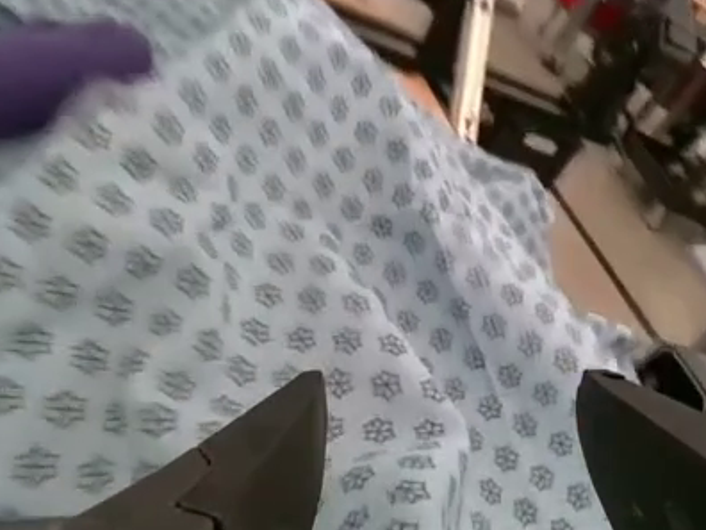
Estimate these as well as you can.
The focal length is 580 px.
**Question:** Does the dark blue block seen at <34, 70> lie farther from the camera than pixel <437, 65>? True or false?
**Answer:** False

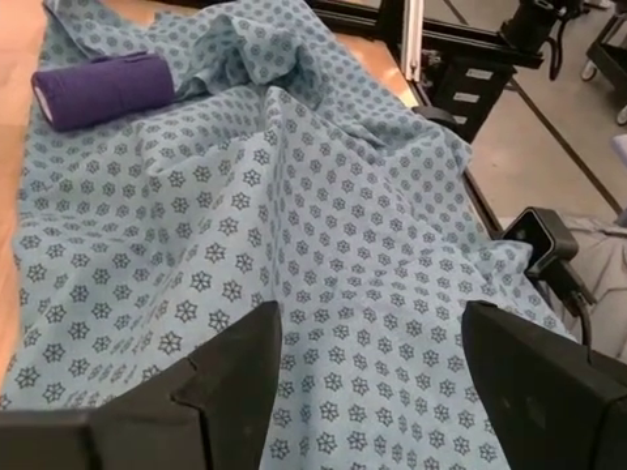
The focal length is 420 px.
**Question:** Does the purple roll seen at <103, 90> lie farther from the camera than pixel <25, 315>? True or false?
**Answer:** True

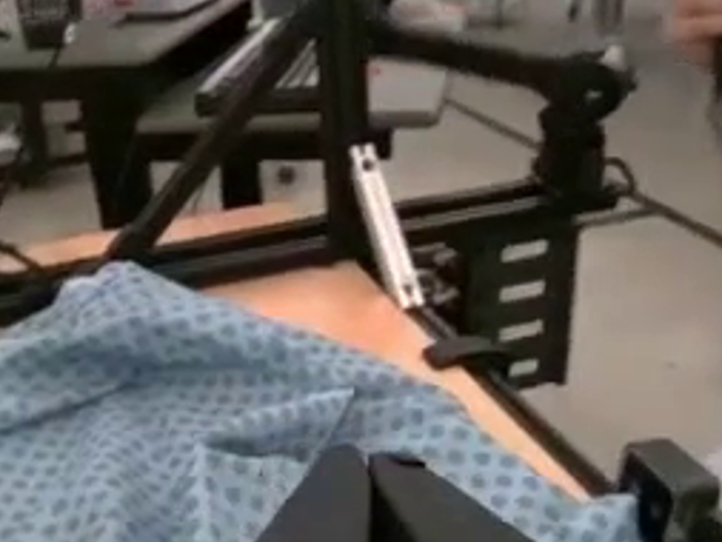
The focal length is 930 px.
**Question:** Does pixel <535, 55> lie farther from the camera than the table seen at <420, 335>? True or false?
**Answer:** True

